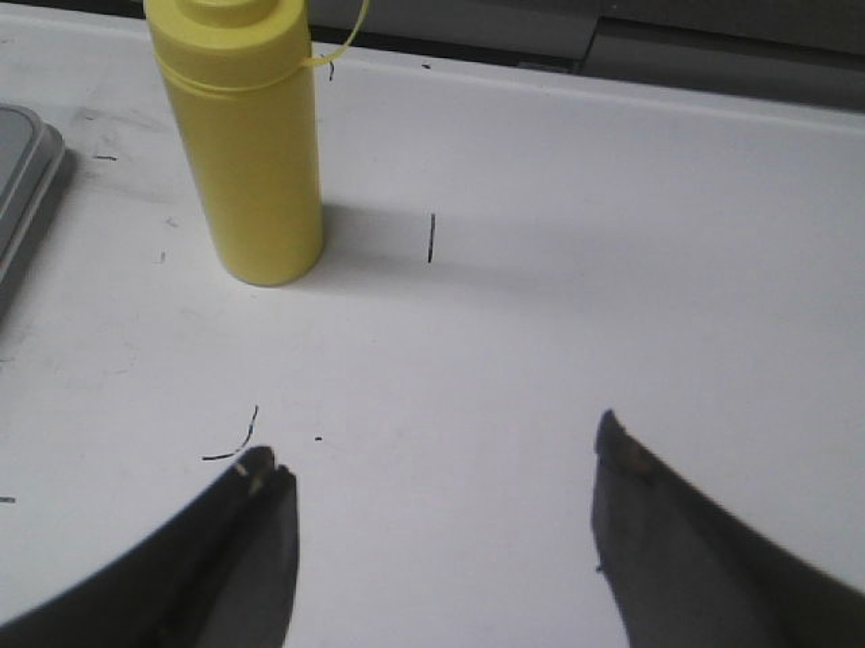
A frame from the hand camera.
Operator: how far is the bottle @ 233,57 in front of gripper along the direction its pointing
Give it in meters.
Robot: 0.168 meters forward.
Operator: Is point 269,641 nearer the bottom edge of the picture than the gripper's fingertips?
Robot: Yes.
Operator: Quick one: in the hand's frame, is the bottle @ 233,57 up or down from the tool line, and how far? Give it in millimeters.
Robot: You'd move 71 millimeters up.
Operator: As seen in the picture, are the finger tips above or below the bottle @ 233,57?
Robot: In the picture, the finger tips are below the bottle @ 233,57.
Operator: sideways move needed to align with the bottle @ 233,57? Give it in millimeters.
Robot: About 77 millimeters left.
